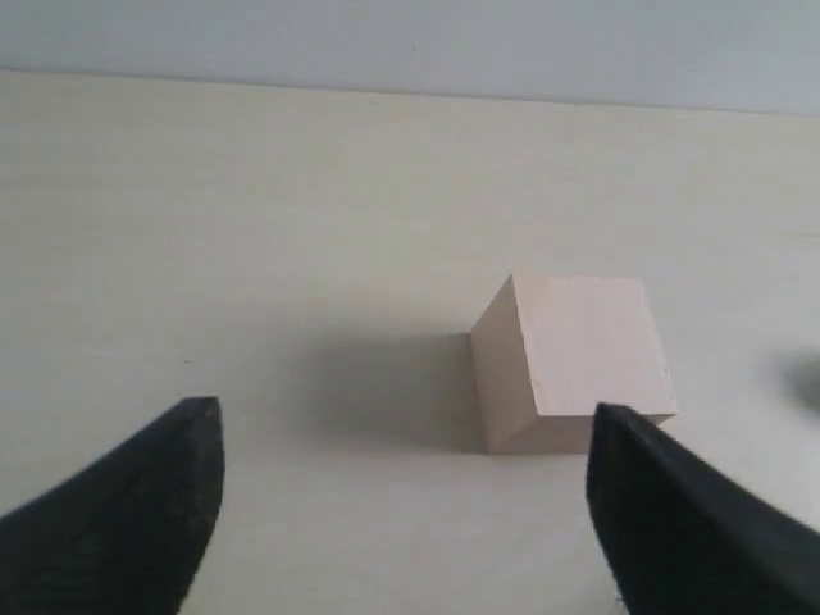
### In the left-right direction, how far is the large pale wooden cube at <573, 363> from the fingers?
A: right by 83 mm B: left by 83 mm
A

### How far ahead, along the approach direction, is the large pale wooden cube at <573, 363> from the gripper fingers?
A: 357 mm B: 683 mm C: 98 mm D: 187 mm
D

